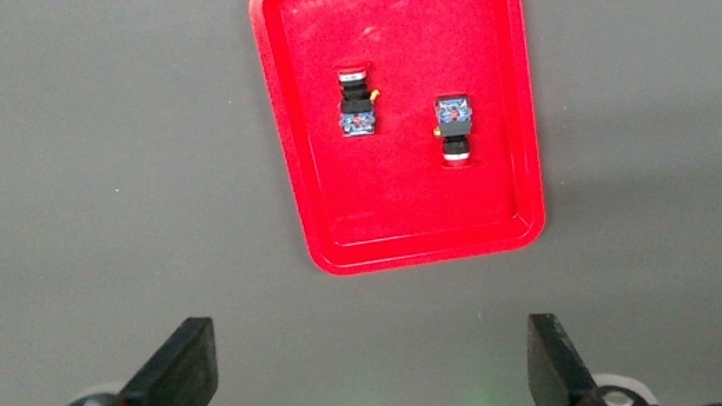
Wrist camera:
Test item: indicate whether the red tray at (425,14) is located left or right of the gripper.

right

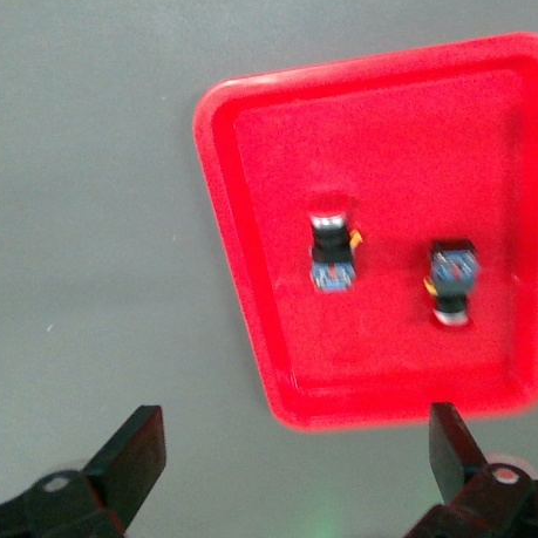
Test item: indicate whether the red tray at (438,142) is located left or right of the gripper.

right

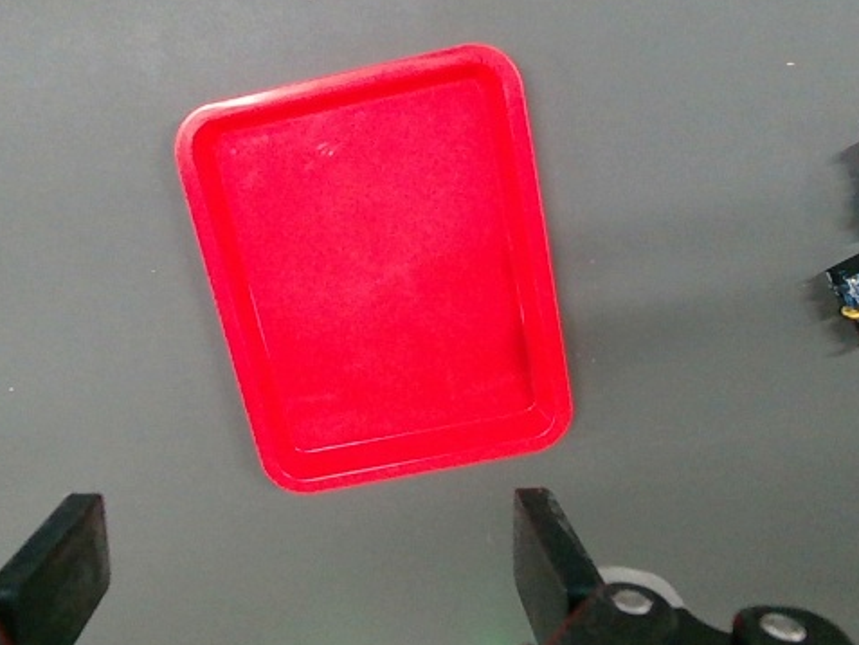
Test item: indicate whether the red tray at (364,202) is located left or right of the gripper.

right

